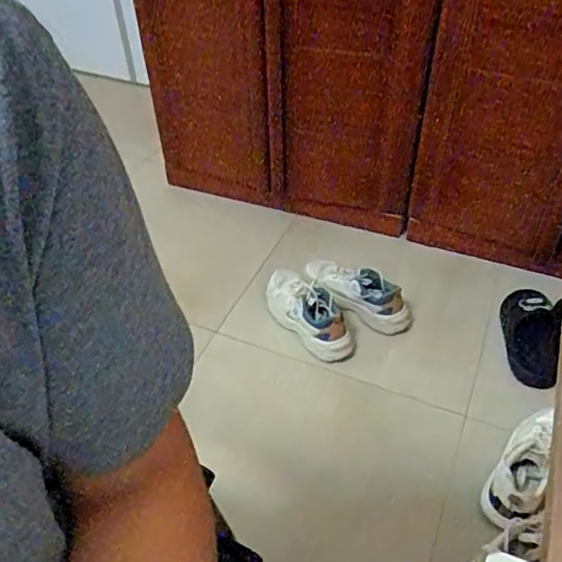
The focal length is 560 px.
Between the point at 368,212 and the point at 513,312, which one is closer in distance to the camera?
the point at 513,312

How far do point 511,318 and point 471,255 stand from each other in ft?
0.726

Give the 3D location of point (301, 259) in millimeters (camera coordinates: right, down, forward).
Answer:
(60, -62, 1655)

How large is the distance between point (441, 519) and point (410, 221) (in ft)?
2.414

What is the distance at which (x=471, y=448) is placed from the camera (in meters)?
1.144

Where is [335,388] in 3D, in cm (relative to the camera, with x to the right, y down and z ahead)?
(12.3, 24.2, 127.0)

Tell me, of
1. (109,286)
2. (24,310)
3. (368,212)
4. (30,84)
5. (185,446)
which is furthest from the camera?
(368,212)

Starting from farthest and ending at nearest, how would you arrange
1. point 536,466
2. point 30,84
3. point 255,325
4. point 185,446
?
point 255,325 > point 536,466 > point 185,446 > point 30,84

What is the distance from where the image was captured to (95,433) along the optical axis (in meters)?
0.301

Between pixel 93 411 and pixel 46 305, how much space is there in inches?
2.98

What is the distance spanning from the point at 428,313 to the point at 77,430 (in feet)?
4.080

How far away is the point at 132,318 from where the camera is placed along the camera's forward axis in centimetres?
29.8

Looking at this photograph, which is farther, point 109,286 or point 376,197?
point 376,197

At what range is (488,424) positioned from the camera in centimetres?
117.0

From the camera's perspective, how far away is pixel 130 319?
0.297m

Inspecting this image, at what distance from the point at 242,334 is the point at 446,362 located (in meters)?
0.477

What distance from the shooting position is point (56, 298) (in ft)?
0.812

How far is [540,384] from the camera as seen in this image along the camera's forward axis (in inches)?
48.50

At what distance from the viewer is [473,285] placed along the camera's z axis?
1.434m

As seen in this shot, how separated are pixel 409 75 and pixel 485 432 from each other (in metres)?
0.784

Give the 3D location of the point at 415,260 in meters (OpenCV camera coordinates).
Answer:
(0.363, -0.055, 1.520)

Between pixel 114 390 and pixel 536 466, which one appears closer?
pixel 114 390

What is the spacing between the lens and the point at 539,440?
3.456ft
